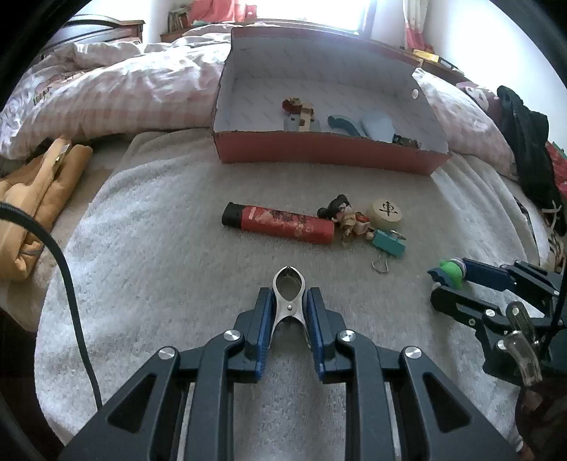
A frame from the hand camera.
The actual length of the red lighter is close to 8.2 cm.
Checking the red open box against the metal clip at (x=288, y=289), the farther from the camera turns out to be the red open box.
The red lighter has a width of 1.9 cm.
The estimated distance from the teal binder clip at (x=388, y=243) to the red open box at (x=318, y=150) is 11.3 cm.
